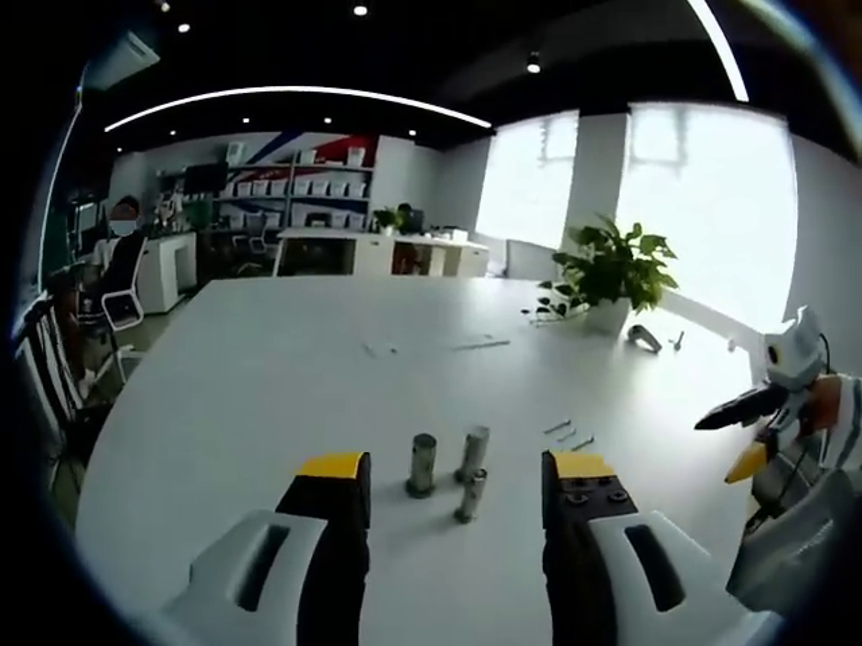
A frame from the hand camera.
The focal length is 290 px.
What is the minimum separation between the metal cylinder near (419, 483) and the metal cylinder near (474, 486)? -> 1.2 inches
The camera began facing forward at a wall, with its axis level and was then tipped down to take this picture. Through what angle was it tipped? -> 20 degrees
